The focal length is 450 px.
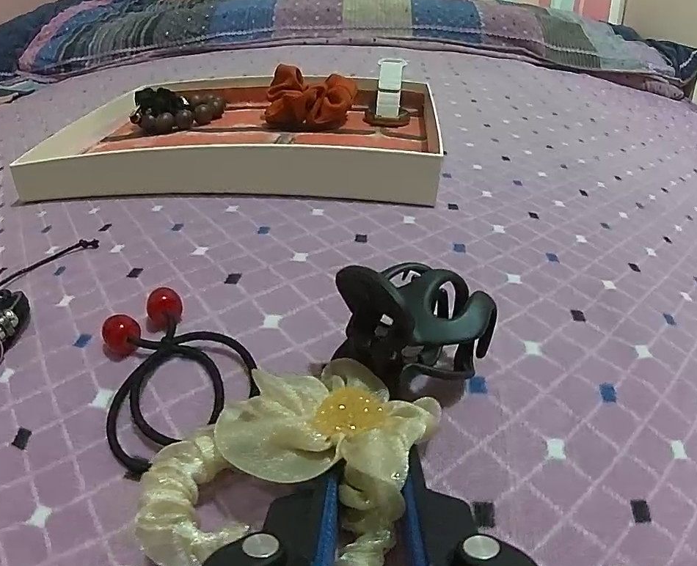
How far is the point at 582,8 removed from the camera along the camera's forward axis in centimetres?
133.1

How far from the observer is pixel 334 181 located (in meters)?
0.274

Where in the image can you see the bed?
(621, 323)

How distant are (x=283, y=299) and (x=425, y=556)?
0.459 feet

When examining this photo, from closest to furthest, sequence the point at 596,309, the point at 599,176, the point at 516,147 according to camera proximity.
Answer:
the point at 596,309 < the point at 599,176 < the point at 516,147

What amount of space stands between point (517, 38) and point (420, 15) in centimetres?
24.0

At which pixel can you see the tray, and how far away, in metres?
(218, 181), 0.282 metres

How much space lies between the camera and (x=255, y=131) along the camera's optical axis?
39.3 cm

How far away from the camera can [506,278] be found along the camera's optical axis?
214mm

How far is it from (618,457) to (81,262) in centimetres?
26.7

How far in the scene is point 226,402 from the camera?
0.145 metres

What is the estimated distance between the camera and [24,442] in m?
0.125

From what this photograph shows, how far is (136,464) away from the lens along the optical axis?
0.121m

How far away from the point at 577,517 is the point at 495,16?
116.6 centimetres

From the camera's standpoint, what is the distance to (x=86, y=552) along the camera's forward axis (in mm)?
96

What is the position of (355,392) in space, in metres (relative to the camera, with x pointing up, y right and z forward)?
(-0.027, 0.002, 0.111)

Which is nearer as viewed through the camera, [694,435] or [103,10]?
[694,435]

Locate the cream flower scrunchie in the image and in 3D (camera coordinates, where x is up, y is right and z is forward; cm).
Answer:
(293,446), at (-3.6, -1.3, 9.7)

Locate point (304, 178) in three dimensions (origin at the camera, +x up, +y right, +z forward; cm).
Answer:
(6.5, -2.7, 27.5)

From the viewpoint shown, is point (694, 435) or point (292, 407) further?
point (694, 435)
